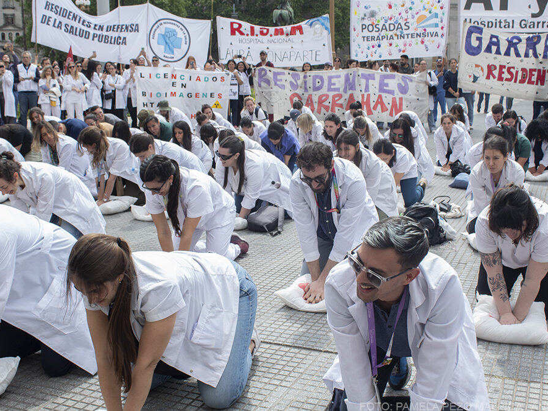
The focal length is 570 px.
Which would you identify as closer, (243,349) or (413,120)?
(243,349)

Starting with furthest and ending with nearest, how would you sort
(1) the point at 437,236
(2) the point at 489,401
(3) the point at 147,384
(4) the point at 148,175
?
(1) the point at 437,236, (4) the point at 148,175, (2) the point at 489,401, (3) the point at 147,384

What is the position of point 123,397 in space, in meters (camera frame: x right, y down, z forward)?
(-0.84, 1.07, 3.15)

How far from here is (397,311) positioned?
225cm

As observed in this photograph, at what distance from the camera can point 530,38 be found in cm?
1031

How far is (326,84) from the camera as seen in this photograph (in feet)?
37.2

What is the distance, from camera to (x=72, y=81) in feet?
40.0

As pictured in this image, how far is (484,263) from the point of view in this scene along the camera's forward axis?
12.1ft

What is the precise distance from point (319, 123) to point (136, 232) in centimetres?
396

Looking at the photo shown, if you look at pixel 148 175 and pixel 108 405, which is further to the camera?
pixel 148 175

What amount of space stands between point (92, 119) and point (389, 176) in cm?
536

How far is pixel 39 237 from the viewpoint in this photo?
3313 mm

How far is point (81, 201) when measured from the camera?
4900 mm

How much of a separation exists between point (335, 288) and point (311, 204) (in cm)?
203

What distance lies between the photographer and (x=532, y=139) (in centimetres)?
868

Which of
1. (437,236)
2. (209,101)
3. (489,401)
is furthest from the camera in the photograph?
(209,101)

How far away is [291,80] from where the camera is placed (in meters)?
11.6

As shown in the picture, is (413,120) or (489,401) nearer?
(489,401)

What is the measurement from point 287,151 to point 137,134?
2977 millimetres

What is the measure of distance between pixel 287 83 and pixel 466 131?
3937 millimetres

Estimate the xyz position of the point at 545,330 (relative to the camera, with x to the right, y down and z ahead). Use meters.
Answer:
(1.70, 0.79, 3.57)

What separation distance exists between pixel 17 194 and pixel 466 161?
6.97 meters

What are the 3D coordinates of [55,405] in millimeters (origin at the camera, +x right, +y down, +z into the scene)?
(-1200, 1101, 3111)
